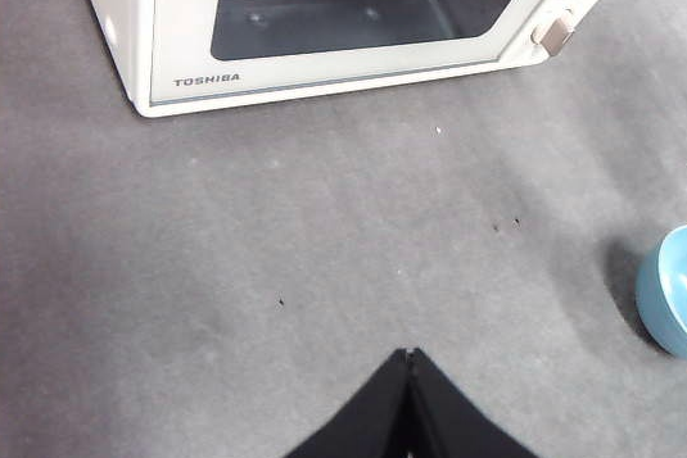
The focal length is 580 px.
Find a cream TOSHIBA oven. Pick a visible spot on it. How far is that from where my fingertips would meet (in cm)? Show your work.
Where the fingertips would meet: pixel (412, 391), depth ≈ 12.3 cm
Cream TOSHIBA oven: pixel (213, 25), depth ≈ 32.0 cm
Ahead = object depth − fingertip depth = 32.0 − 12.3 = 19.7 cm
Right of the fingertips ≈ -10.7 cm
Down from the fingertips ≈ -15.3 cm
Distance = √(ahead² + right² + down²) = √(19.7² + (-10.7)² + (-15.3)²) = 27.1 cm
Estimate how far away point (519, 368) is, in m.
0.434
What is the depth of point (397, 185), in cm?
45.7
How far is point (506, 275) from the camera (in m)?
0.464
